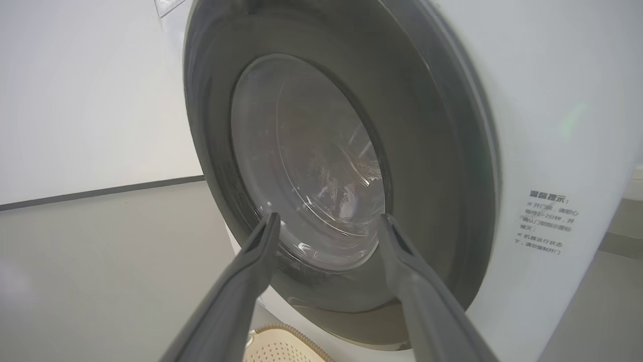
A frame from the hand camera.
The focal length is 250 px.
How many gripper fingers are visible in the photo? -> Two gripper fingers.
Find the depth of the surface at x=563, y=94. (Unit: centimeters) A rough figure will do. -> approximately 13 cm
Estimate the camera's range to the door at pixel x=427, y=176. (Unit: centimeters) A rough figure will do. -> approximately 18 cm
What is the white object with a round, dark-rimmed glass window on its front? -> It appears to be a front-loading washing machine or dryer.
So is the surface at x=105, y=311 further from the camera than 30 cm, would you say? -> yes
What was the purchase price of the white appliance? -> The purchase price of the appliance cannot be determined from the photo.
